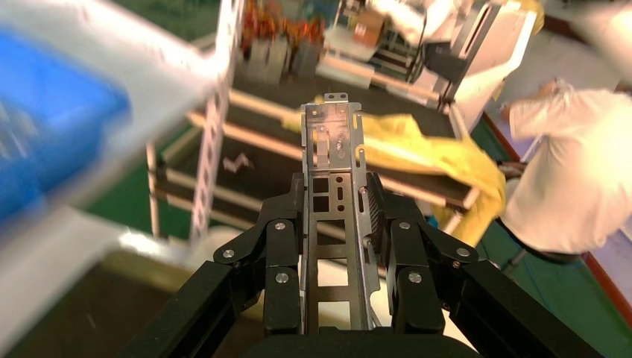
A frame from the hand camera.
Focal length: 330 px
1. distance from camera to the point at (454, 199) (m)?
1.26 m
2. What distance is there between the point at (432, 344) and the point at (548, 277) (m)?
3.01 m
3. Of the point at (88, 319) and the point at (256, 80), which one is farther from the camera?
The point at (256, 80)
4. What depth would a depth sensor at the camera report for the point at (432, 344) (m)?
0.07 m
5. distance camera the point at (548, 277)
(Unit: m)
2.43 m
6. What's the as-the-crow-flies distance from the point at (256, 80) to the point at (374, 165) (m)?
0.61 m
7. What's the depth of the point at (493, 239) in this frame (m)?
2.48 m
